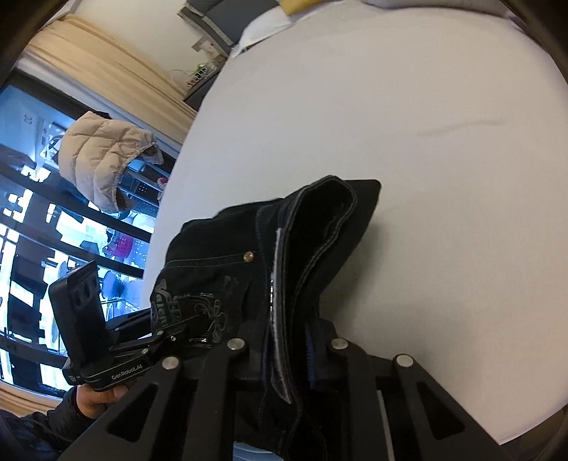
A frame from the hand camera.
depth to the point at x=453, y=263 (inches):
5
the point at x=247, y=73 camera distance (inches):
22
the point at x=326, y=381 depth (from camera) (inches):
3
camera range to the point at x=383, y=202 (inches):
7
